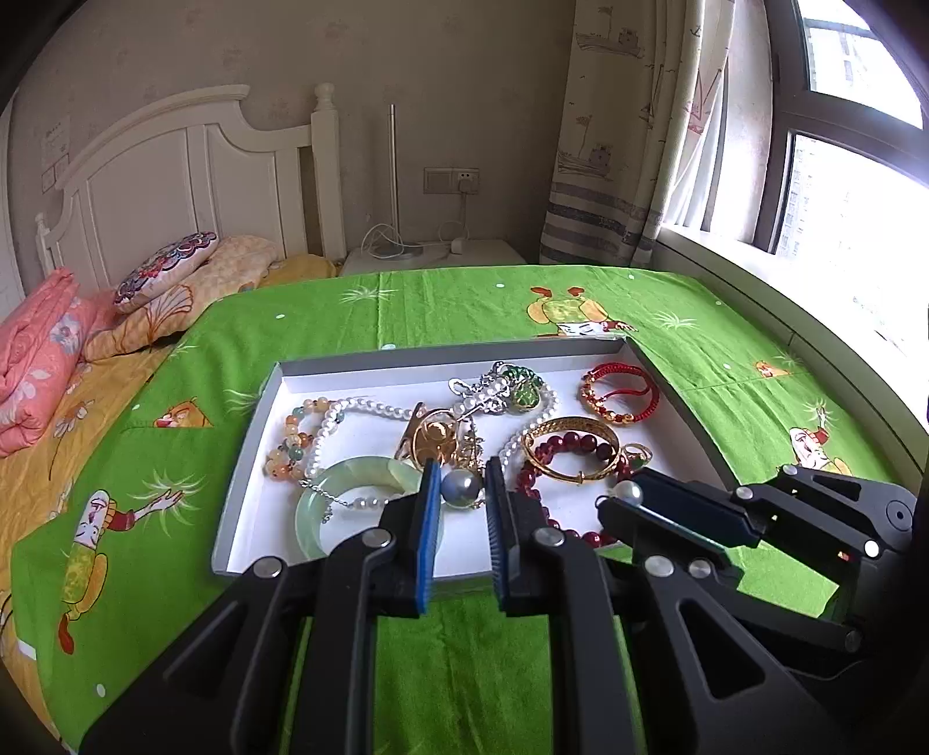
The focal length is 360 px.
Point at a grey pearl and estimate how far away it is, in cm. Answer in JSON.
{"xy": [462, 486], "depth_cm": 12.2}
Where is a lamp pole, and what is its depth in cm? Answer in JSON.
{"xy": [393, 180], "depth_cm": 92.6}
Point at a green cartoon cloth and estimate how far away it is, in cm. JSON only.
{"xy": [465, 302], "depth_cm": 40.1}
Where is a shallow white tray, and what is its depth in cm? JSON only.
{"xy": [256, 465], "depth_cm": 19.4}
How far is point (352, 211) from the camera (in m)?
1.006
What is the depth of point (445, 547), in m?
0.174
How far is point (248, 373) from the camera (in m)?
0.290
